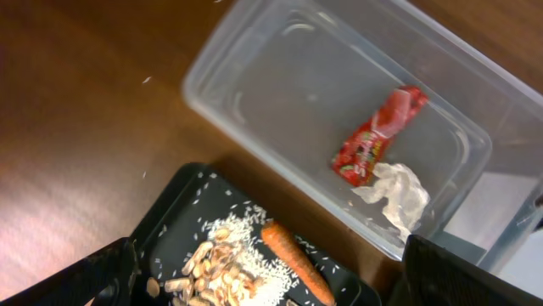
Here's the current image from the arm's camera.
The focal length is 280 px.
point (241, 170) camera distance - 13.5 in
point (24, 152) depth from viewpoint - 13.6 in
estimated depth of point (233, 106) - 13.4 in
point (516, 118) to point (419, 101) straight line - 3.6 in
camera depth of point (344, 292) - 13.1 in
